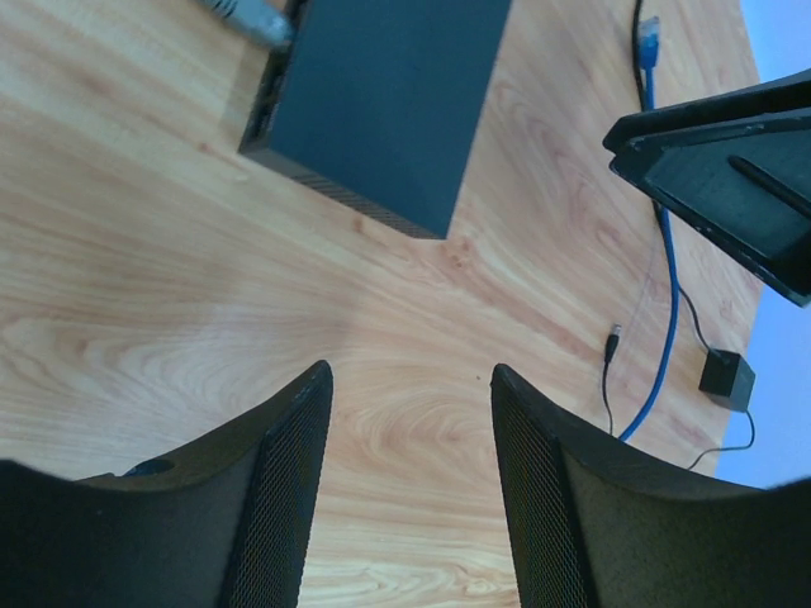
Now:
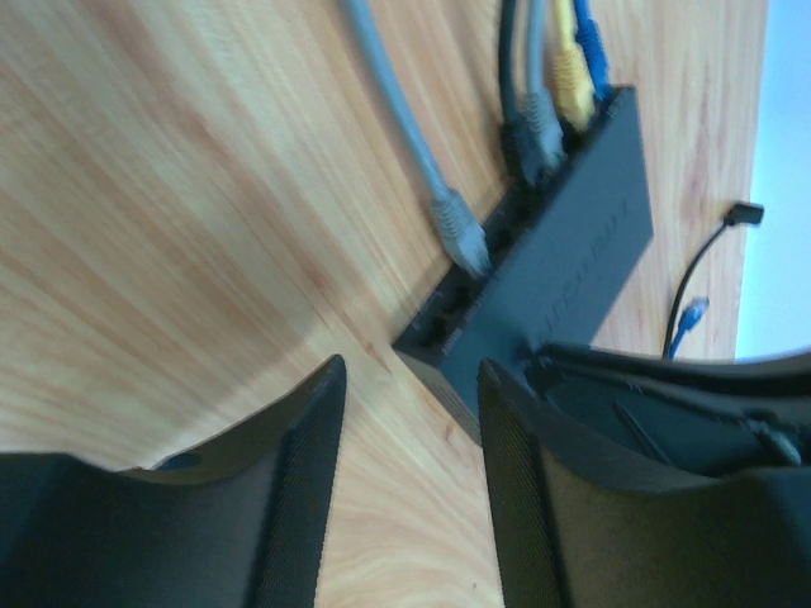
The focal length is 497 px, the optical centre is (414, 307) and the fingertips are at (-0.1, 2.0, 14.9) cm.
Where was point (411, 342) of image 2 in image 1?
[248, 137]
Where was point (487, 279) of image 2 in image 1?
[292, 44]
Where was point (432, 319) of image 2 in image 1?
[261, 109]
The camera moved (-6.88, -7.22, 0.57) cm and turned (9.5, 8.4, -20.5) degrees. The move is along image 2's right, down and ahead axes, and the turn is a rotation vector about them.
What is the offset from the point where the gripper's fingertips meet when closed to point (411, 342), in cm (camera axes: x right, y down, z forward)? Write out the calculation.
Match in image 1: (248, 137)
Lens distortion: small
Corrected for the turn = (248, 137) rotated by (-9.5, -8.4, 20.5) degrees = (232, 158)
Parallax in y = 158 - 342 = -184 px
Pixels from centre = 158 - 307 = -149 px
Depth = (focal length * move down - pixels from centre * move ahead) / parallax = (497 * (-7.22) - (-149) * 0.57) / (-184) = (-3588.34 - (-84.93)) / (-184) = -3503.41 / (-184) = 19.0 cm
Right of the camera = (x - centre x) * depth / focal length = (411 - 414) * 19.0 / 497 = -0.1 cm
Down from the camera = (y - centre y) * depth / focal length = (342 - 307) * 19.0 / 497 = 1.3 cm
Offset = (right, down, depth) - fingertips = (-0.1, 1.3, 19.0) - (-0.1, 2.0, 14.9) = (0.0, -0.7, 4.1) cm
Between the fingers? no
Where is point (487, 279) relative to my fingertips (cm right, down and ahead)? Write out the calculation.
Match in image 1: (292, 44)
Lens distortion: small
Corrected for the turn = (292, 44) rotated by (-9.5, -8.4, 20.5) degrees = (309, 97)
Parallax in y = 97 - 279 = -182 px
Pixels from centre = 97 - 307 = -210 px
Depth = (focal length * move down - pixels from centre * move ahead) / parallax = (497 * (-7.22) - (-210) * 0.57) / (-182) = (-3588.34 - (-119.7)) / (-182) = -3468.64 / (-182) = 19.1 cm
Right of the camera = (x - centre x) * depth / focal length = (487 - 414) * 19.1 / 497 = 2.8 cm
Down from the camera = (y - centre y) * depth / focal length = (279 - 307) * 19.1 / 497 = -1.1 cm
Offset = (right, down, depth) - fingertips = (2.8, -1.1, 19.1) - (-0.1, 2.0, 14.9) = (2.9, -3.1, 4.2) cm
Between the fingers? no
